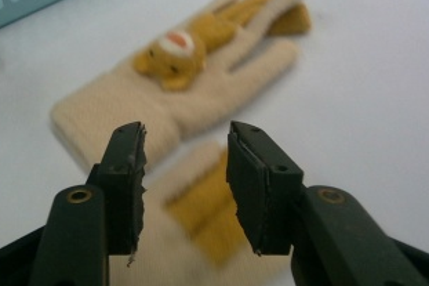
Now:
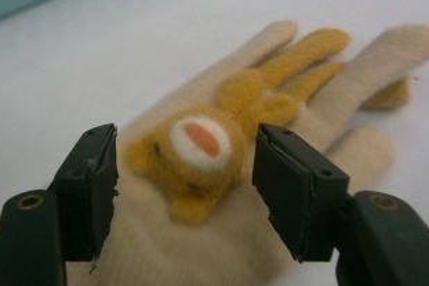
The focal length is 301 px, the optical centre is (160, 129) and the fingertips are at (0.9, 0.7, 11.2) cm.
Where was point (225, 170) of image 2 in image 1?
[191, 57]
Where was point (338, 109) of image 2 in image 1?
[259, 24]
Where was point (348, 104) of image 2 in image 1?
[264, 20]
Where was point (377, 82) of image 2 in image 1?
[280, 7]
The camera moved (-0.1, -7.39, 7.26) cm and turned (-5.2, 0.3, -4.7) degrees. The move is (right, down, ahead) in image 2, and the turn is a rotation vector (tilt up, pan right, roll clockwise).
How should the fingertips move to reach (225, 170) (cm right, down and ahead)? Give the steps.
In image 1: (191, 57)
Lens distortion: small
With the camera's turn undone = (191, 57) rotated by (5.2, -0.3, 4.7) degrees = (197, 30)
Shift in y = 30 - 170 = -140 px
Pixels from centre = 30 - 129 = -99 px
Depth = (focal length · move down - pixels from centre · move ahead) / shift = (301 · (-7.39) - (-99) · 7.26) / (-140) = (-2224.39 - (-718.74)) / (-140) = -1505.65 / (-140) = 10.8 cm
Right of the camera = (x - centre x) · depth / focal length = (225 - 160) · 10.8 / 301 = 2.3 cm
Down from the camera = (y - centre y) · depth / focal length = (170 - 129) · 10.8 / 301 = 1.5 cm
Offset = (right, down, depth) - fingertips = (2.3, 1.5, 10.8) - (0.9, 0.7, 11.2) = (1.4, 0.8, -0.4) cm
Is that point where the fingertips would close? yes
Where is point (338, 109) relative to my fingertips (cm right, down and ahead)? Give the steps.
In image 1: (259, 24)
Lens distortion: small
With the camera's turn undone = (259, 24) rotated by (5.2, -0.3, 4.7) degrees = (270, 1)
Shift in y = 1 - 109 = -108 px
Pixels from centre = 1 - 129 = -128 px
Depth = (focal length · move down - pixels from centre · move ahead) / shift = (301 · (-7.39) - (-128) · 7.26) / (-108) = (-2224.39 - (-929.28)) / (-108) = -1295.11 / (-108) = 12.0 cm
Right of the camera = (x - centre x) · depth / focal length = (338 - 160) · 12.0 / 301 = 7.1 cm
Down from the camera = (y - centre y) · depth / focal length = (109 - 129) · 12.0 / 301 = -0.8 cm
Offset = (right, down, depth) - fingertips = (7.1, -0.8, 12.0) - (0.9, 0.7, 11.2) = (6.2, -1.5, 0.8) cm
Is that point where the fingertips would close? no
